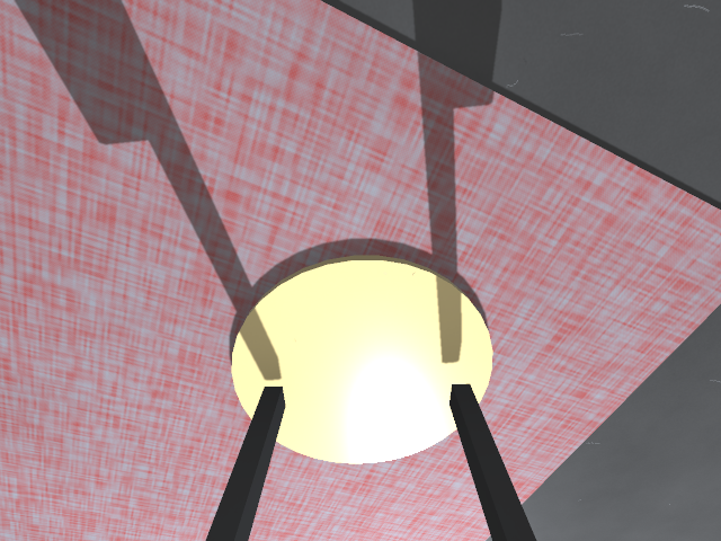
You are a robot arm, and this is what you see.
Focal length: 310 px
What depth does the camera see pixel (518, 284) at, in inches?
I'd say 4.3in.

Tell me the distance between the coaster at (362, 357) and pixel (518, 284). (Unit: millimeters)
It comes to 62mm.

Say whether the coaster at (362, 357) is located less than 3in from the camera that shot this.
no

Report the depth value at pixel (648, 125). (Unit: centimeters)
The camera is 9.1cm from pixel (648, 125).

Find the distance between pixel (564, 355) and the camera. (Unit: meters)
Approximately 0.123m.

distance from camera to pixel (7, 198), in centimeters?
Estimated at 9.0cm.

